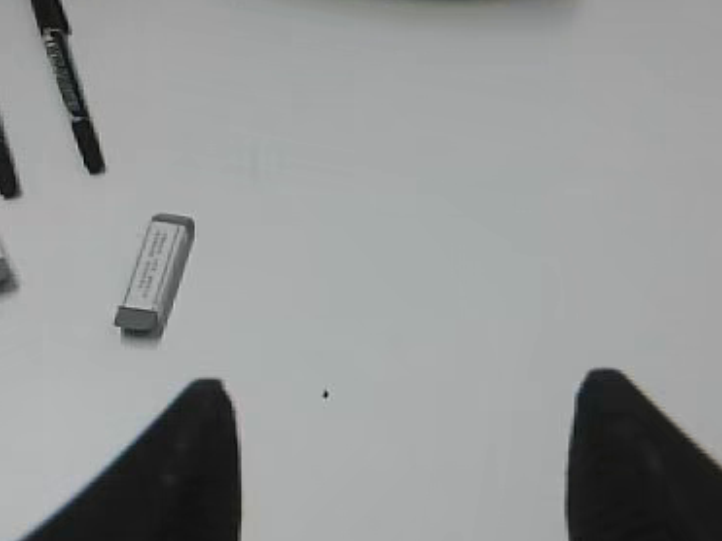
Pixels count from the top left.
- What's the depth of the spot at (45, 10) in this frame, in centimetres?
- 47.5 centimetres
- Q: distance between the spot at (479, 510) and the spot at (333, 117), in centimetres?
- 20.2 centimetres
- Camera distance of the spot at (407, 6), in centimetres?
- 50.6 centimetres
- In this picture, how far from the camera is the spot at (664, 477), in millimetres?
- 91 millimetres
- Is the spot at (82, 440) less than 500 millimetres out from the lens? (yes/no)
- Yes
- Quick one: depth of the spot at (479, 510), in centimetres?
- 34.1 centimetres
